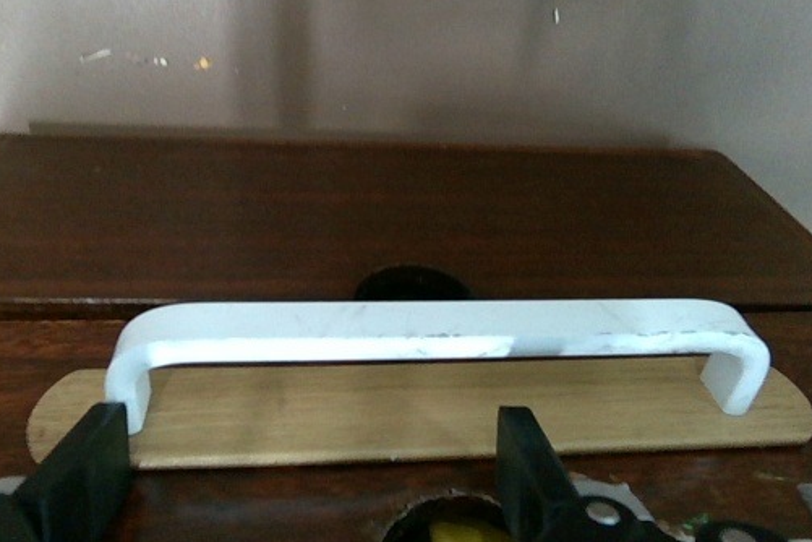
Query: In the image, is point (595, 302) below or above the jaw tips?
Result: Above
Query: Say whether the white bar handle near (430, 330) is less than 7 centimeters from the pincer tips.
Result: Yes
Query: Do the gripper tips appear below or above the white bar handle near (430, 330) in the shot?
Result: Below
